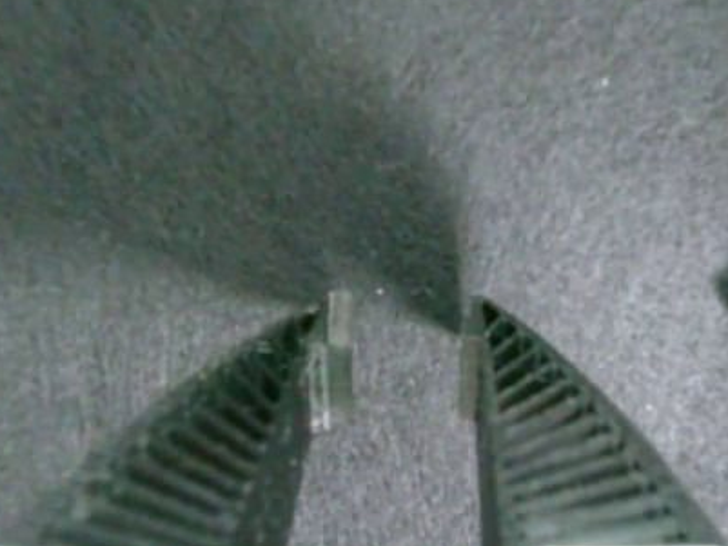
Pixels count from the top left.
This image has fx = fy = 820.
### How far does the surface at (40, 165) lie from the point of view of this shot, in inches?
about 5.1 inches

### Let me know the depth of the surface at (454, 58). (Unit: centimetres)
about 11.8 centimetres

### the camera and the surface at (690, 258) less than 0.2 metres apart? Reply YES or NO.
YES

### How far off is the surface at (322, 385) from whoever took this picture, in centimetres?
about 11.7 centimetres

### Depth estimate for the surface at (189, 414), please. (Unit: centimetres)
about 10.3 centimetres

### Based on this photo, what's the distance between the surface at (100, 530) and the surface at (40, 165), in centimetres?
about 6.5 centimetres

